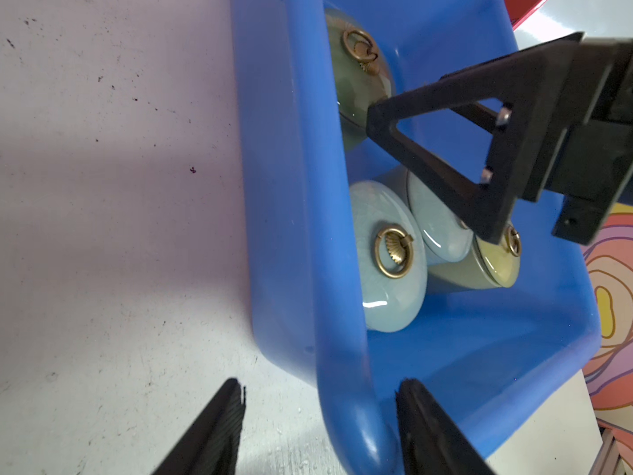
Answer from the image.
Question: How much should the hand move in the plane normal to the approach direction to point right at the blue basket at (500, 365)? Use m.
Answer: 0.11 to the right; 0.06 down

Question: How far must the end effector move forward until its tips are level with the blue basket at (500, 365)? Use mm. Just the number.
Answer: 60

